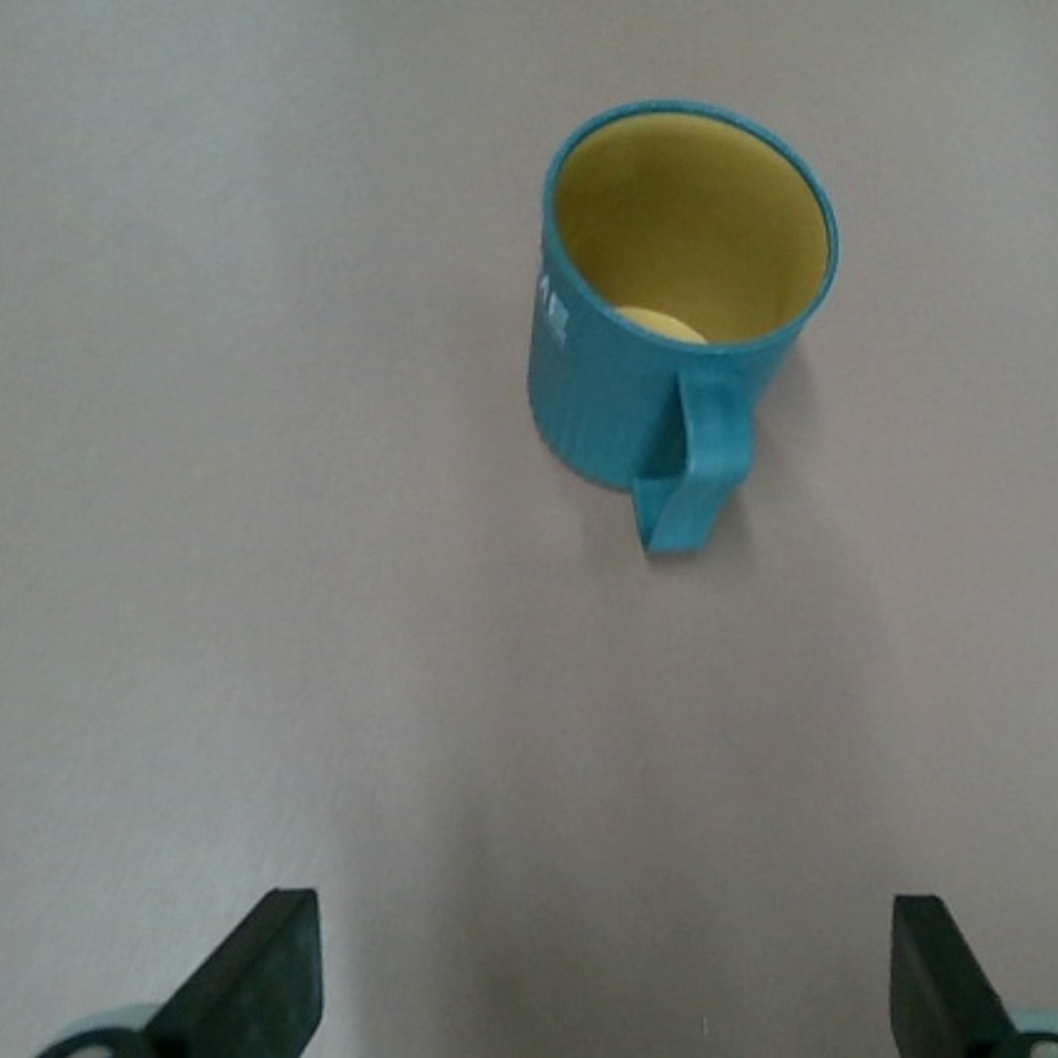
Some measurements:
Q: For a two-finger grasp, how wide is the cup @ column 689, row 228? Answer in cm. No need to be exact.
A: ~7 centimetres
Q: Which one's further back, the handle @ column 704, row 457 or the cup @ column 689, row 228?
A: the cup
